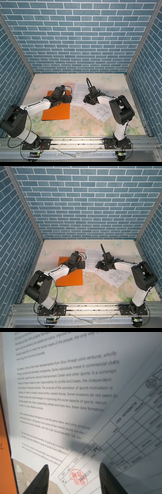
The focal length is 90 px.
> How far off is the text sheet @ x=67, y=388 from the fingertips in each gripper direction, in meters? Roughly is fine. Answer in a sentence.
Travel 0.00 metres to the left, 0.07 metres up and 0.04 metres forward.
